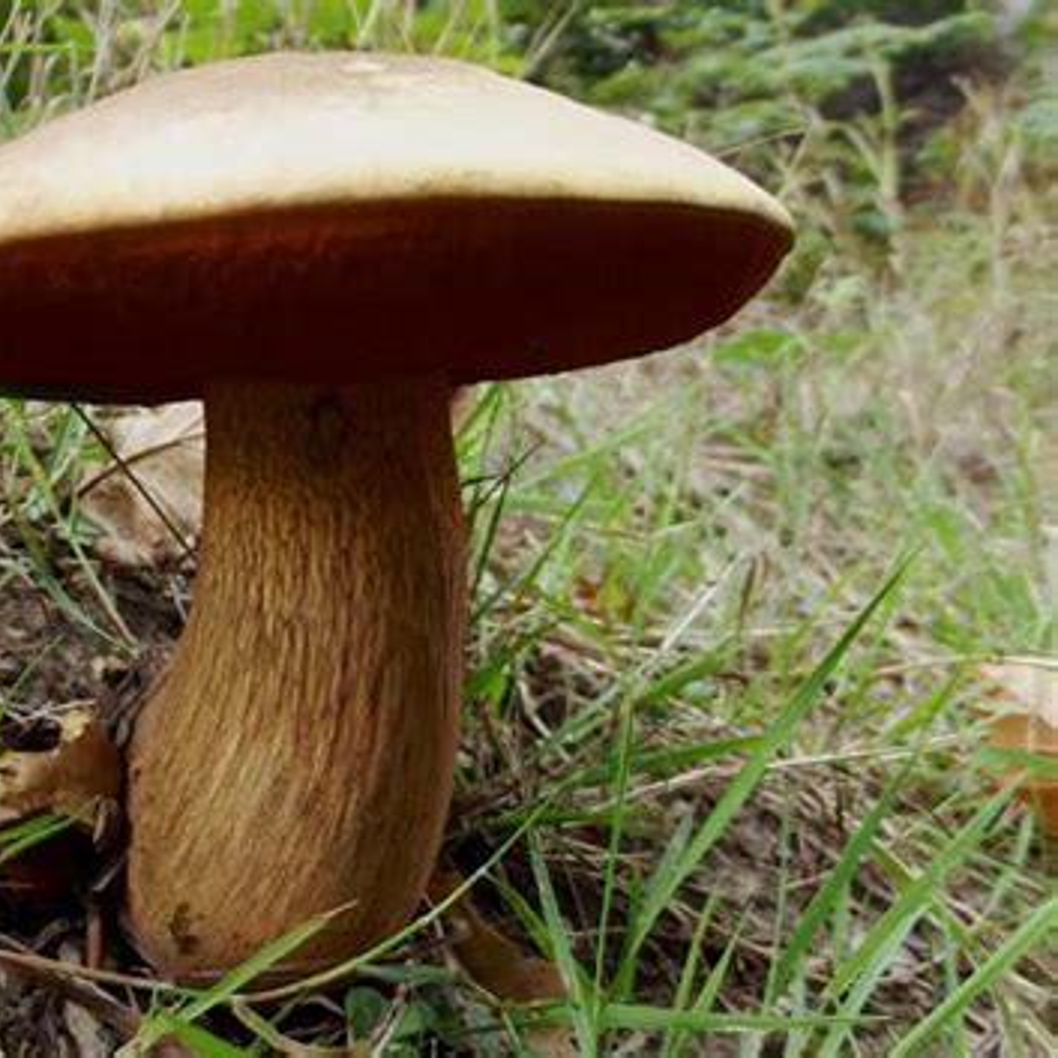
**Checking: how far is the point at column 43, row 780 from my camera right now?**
309 mm

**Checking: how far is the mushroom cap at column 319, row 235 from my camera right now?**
242 mm

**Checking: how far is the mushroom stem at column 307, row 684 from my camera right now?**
304 mm

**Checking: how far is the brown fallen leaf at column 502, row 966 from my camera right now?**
324 mm

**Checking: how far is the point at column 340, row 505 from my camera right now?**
305 mm

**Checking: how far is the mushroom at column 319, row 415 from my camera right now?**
302 mm

